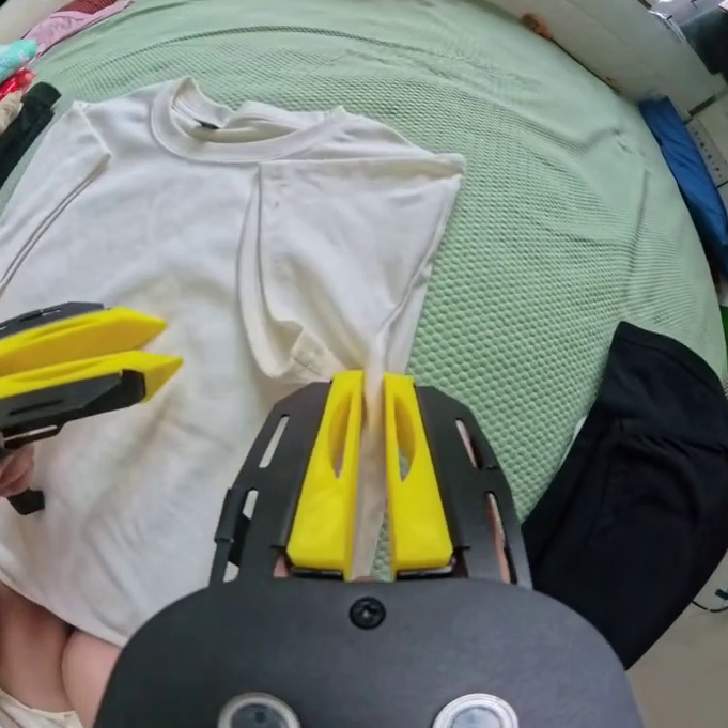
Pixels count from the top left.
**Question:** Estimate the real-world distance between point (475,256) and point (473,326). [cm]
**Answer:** 6.0cm.

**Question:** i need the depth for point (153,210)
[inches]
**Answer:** 7.2in.

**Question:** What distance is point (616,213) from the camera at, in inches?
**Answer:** 11.5in.

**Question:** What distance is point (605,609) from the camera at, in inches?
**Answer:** 5.3in.

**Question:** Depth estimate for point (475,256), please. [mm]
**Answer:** 221mm.

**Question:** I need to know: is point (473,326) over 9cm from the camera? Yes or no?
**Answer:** Yes.

